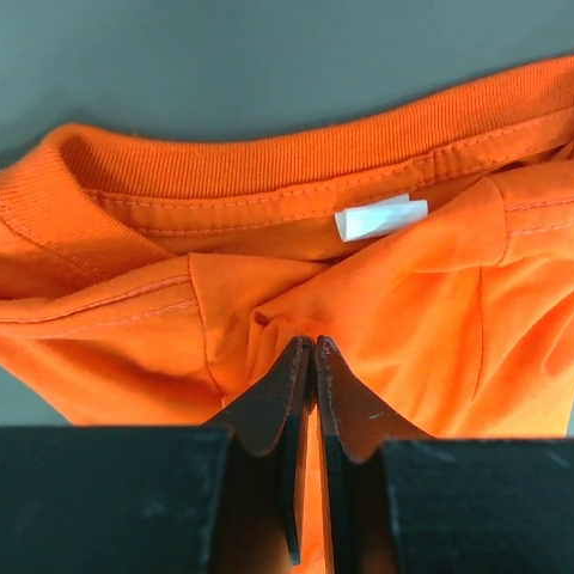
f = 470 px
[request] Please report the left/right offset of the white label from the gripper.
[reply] right by 2.1 centimeters
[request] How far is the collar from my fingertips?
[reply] 6.0 centimeters
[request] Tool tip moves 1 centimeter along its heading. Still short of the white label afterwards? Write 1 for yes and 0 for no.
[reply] 1
